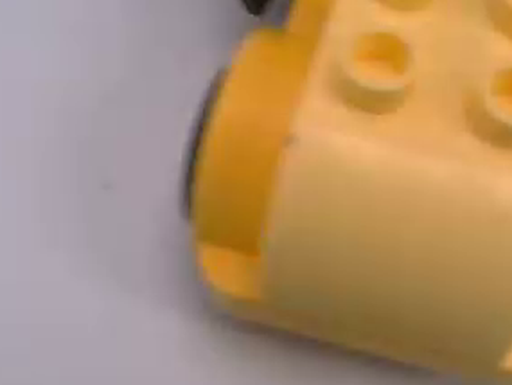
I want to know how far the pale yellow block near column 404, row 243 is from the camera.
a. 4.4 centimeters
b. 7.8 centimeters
b.
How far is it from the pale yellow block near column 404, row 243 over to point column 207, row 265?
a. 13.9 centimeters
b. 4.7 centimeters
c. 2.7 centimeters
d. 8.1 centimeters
c.
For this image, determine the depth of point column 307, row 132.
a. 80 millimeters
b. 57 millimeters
a.
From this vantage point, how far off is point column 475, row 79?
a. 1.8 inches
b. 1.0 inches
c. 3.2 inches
c.
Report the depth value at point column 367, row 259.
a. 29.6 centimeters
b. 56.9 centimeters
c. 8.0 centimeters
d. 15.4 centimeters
c.
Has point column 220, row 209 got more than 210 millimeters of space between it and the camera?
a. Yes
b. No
b.
